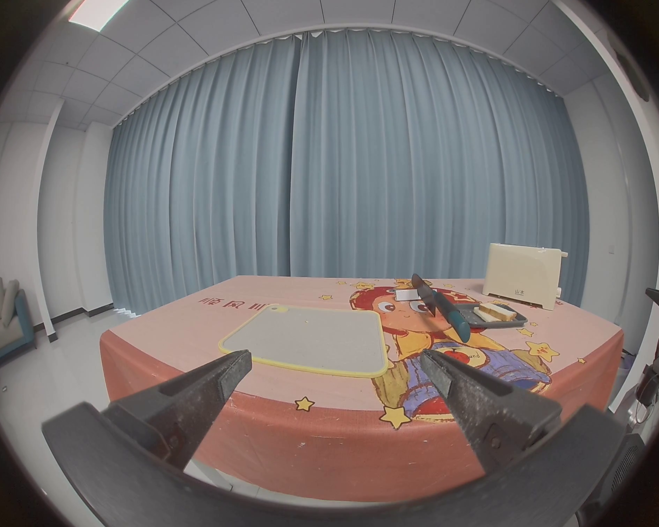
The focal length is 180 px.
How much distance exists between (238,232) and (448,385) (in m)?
1.447

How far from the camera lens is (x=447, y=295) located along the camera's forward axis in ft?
1.589

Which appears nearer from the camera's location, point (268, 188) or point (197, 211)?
point (268, 188)

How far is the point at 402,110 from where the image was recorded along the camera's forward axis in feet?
3.346

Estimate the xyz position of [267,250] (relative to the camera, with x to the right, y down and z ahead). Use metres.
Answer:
(-0.440, -0.089, 1.257)

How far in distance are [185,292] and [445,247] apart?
2.192 m

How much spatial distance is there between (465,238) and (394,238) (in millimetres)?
540

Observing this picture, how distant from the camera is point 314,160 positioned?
114.7cm

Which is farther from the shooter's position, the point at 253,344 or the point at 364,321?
the point at 364,321

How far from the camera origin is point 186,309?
384mm

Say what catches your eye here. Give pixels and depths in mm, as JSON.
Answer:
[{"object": "cutting board", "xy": [312, 338], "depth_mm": 288}]

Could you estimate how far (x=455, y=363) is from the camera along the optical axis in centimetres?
6.6

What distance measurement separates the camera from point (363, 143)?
1.084 meters

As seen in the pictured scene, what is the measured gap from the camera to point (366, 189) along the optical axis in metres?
1.130

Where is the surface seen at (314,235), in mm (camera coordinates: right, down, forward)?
(-102, -186, 1225)

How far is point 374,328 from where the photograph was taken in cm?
31.7

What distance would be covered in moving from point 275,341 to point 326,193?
1064 millimetres

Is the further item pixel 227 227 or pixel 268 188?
pixel 227 227
